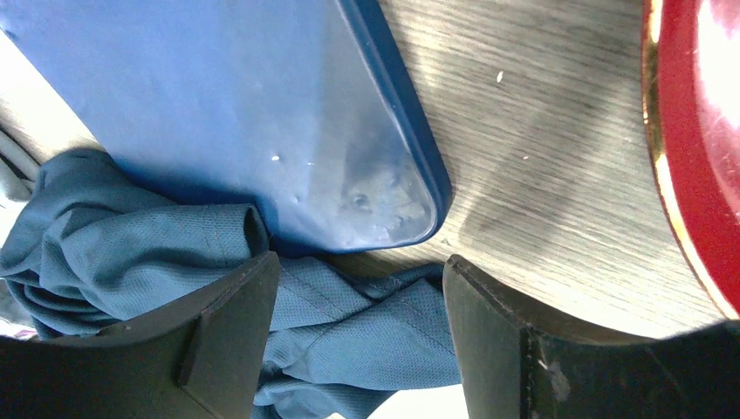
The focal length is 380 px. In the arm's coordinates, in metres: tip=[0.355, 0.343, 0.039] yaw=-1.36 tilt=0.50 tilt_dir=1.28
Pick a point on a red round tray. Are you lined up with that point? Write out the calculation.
Red round tray: at (692, 26)
Where the gripper would land: (375, 235)
Gap right in the picture ≈ 0.076 m
Gap up in the picture ≈ 0.088 m
Picture right, in the arm's axes = (cos(yaw), sin(yaw)) = (cos(-1.36), sin(-1.36)) = (0.209, -0.978)
Picture up, in the arm's axes = (-sin(yaw), cos(yaw)) = (0.978, 0.209)
Move = gap right · picture right + gap up · picture up = 0.076 · (0.209, -0.978) + 0.088 · (0.978, 0.209) = (0.102, -0.056) m
Target = tip + move = (0.355, 0.343) + (0.102, -0.056) = (0.457, 0.287) m
Distance to move = √(0.102² + (-0.056)²) = 0.116 m
Lined up (within 0.02 m)? 0.116 ≥ 0.02, so no
